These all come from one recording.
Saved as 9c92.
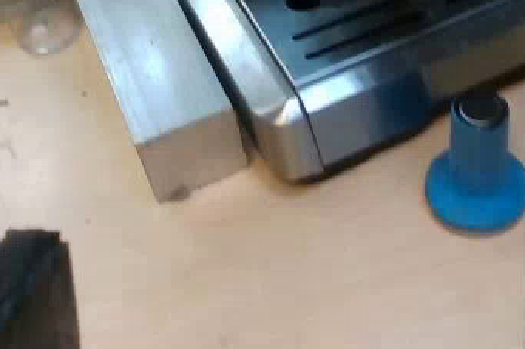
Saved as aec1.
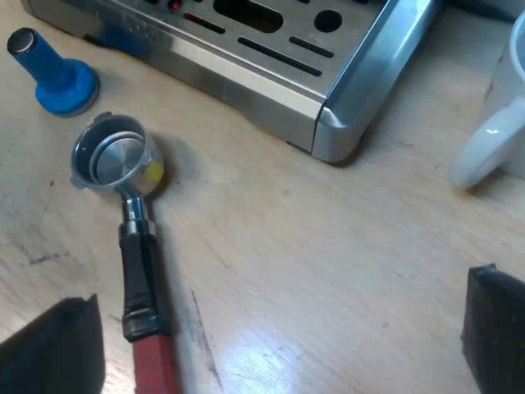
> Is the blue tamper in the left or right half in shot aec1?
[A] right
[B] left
[B] left
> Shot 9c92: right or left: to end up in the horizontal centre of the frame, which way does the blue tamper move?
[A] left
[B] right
[A] left
